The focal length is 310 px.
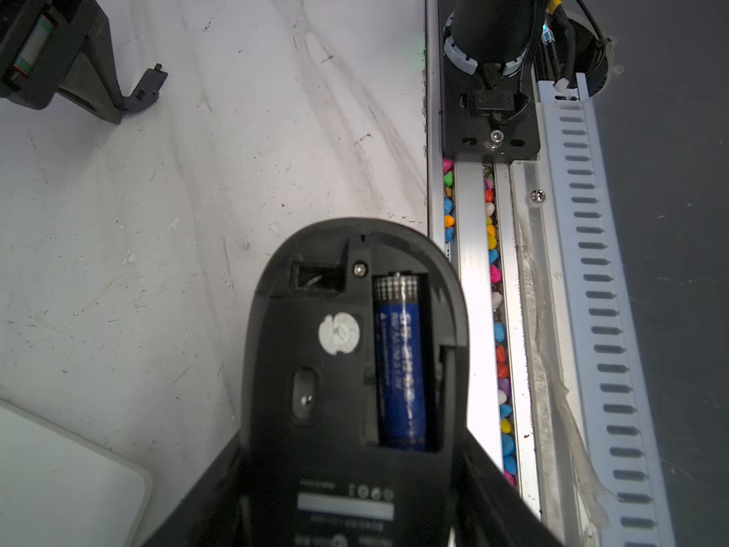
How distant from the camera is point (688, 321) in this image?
0.208 metres

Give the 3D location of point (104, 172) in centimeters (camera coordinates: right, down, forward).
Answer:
(-20.1, -7.2, 22.9)

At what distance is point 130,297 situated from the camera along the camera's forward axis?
20.2 centimetres

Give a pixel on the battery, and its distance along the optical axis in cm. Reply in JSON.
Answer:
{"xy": [399, 360], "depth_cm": 7.9}

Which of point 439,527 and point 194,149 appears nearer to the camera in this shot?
point 439,527

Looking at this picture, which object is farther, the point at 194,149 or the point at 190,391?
the point at 194,149

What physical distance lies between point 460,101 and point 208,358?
25.3 cm

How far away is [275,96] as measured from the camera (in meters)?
0.251

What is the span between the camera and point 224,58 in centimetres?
26.1

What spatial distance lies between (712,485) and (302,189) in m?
0.303

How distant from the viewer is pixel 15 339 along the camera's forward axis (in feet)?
0.633

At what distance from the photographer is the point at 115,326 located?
0.644ft

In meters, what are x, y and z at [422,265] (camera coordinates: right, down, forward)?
(0.015, -0.002, 0.083)

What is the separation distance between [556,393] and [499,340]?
4.2 centimetres

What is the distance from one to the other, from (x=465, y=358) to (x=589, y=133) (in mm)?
254

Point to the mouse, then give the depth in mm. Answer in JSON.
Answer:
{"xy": [351, 341], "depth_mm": 77}

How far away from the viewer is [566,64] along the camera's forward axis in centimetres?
26.2

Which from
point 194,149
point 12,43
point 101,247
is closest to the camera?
point 12,43

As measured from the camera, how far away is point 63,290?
0.203 meters
